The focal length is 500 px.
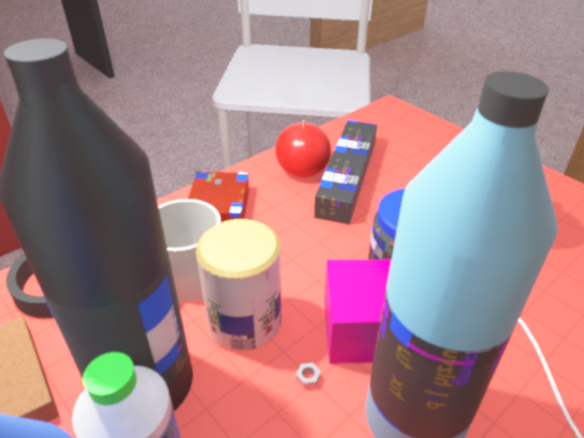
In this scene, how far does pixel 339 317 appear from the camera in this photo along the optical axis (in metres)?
0.45

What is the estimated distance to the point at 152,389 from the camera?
13.73 inches

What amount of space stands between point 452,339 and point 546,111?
2.35 m

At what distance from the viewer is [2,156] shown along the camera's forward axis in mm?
1417

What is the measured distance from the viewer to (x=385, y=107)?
0.87 metres

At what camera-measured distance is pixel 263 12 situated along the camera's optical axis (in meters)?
1.60

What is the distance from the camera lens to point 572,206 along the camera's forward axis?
66.4 cm

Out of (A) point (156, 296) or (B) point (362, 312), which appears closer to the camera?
(A) point (156, 296)

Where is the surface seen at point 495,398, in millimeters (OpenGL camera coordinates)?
(184, -162, -453)

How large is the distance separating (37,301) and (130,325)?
20.8 centimetres

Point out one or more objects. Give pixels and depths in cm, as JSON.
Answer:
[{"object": "box", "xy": [354, 308], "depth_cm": 45.2}, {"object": "bottle", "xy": [90, 221], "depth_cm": 29.1}]

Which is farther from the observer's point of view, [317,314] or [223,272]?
[317,314]

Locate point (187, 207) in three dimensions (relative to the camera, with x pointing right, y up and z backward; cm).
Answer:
(-11.4, 1.2, -55.3)

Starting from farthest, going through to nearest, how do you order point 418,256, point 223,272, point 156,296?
point 223,272, point 156,296, point 418,256

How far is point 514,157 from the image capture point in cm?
24.7

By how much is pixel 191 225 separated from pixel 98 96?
2.05 meters

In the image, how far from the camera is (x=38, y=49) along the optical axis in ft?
0.87

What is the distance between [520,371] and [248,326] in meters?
0.26
